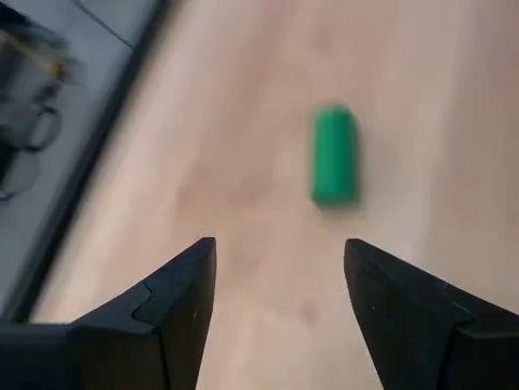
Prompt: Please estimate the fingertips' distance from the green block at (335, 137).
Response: 13.8 cm.

